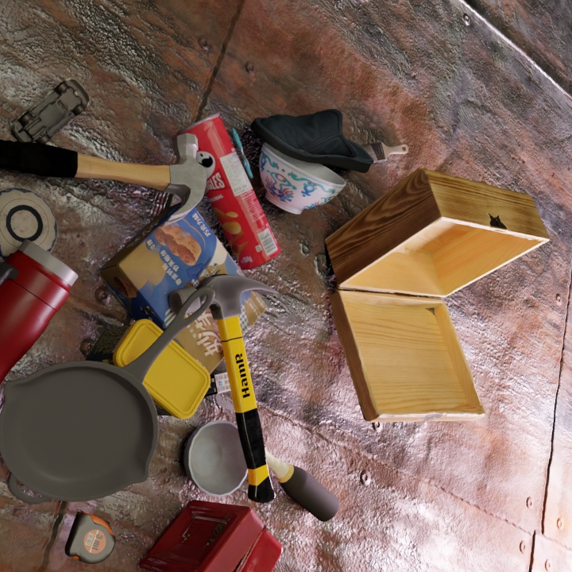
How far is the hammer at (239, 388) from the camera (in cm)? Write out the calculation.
Edges: (209, 277), (271, 501)
Physical span across the view ≈ 32.3 cm
Apparent span = √((271 - 209)² + (501 - 277)²) = 232 px
Focal length ≈ 730 px
Distance = focal length × physical span / apparent span = 730 × 32.3 / 232 = 101.6 cm
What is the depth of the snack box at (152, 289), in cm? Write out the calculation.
Edges: (122, 249), (213, 370)
Physical span across the view ≈ 21.6 cm
Apparent span = √((213 - 122)² + (370 - 249)²) = 151 px
Distance = focal length × physical span / apparent span = 730 × 21.6 / 151 = 104.4 cm
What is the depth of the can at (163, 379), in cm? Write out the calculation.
Edges: (105, 330), (200, 403)
Physical span across the view ≈ 15.9 cm
Apparent span = √((200 - 105)² + (403 - 330)²) = 120 px
Distance = focal length × physical span / apparent span = 730 × 15.9 / 120 = 96.7 cm
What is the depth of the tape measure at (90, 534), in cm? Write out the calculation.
Edges: (99, 517), (83, 562)
Physical span across the view ≈ 6.1 cm
Apparent span = √((99 - 83)² + (562 - 517)²) = 48 px
Distance = focal length × physical span / apparent span = 730 × 6.1 / 48 = 92.8 cm
